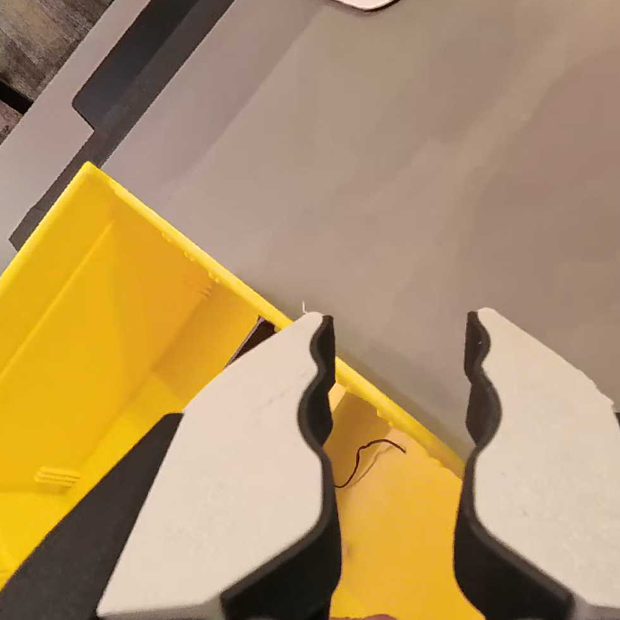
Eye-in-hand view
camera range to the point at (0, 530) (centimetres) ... 32.0
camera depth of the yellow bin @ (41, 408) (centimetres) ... 34.0
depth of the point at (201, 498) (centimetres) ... 7.7
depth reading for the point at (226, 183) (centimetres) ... 40.6
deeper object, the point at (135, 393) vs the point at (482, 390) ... point at (135, 393)
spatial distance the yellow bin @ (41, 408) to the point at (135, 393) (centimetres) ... 5.4
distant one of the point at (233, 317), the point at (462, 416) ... point at (233, 317)
